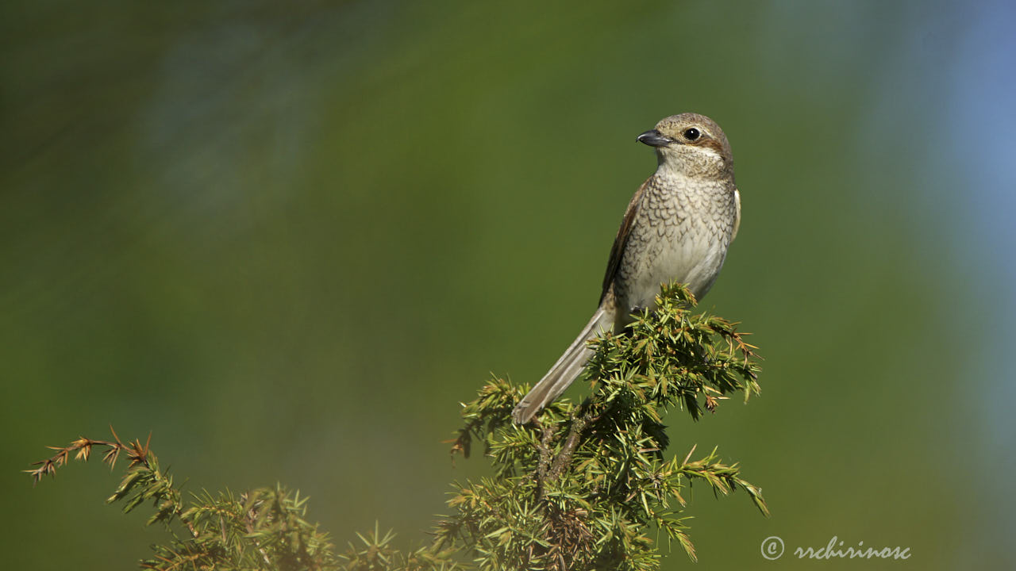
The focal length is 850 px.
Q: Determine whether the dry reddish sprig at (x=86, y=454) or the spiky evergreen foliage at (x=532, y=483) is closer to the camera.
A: The dry reddish sprig
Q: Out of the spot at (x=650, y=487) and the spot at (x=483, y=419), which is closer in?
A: The spot at (x=650, y=487)
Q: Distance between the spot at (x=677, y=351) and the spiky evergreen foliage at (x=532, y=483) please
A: 125 mm
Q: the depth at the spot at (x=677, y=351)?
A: 497 mm
